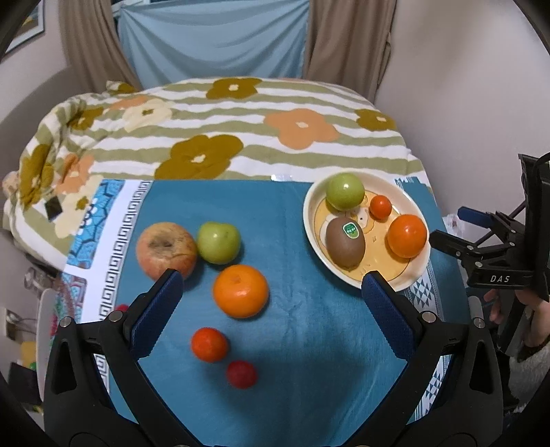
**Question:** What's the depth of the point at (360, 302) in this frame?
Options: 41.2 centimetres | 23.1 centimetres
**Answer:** 23.1 centimetres

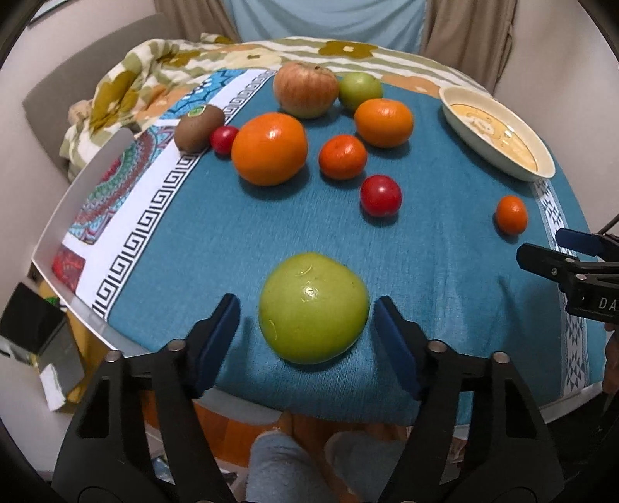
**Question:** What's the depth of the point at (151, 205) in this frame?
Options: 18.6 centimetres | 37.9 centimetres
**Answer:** 18.6 centimetres

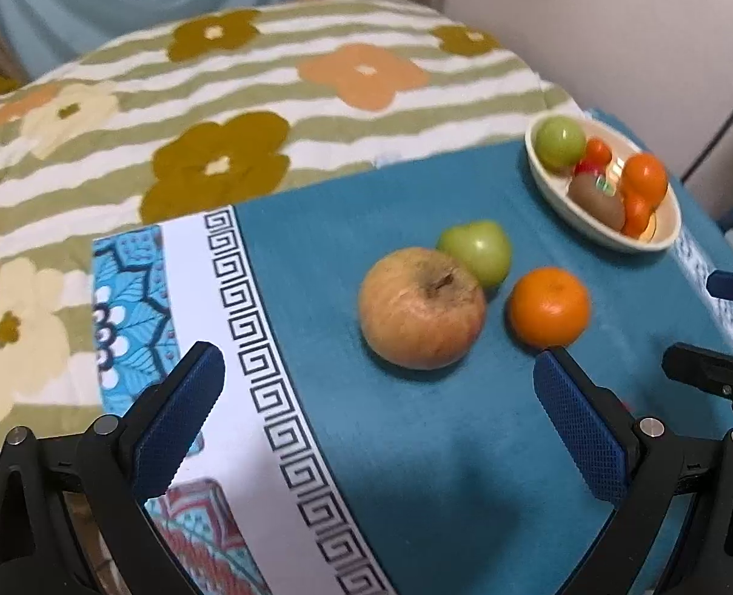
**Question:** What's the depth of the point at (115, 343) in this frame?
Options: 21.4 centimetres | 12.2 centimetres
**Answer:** 21.4 centimetres

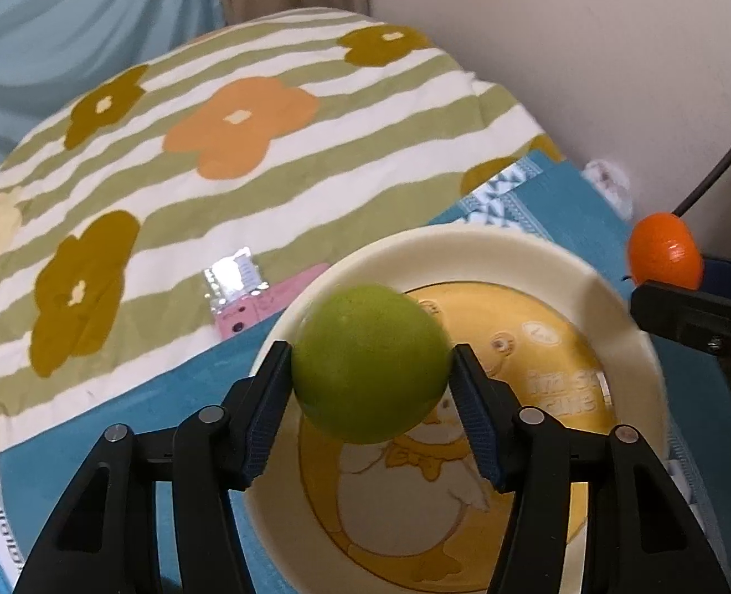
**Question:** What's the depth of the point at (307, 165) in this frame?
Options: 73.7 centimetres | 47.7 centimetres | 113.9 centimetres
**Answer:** 47.7 centimetres

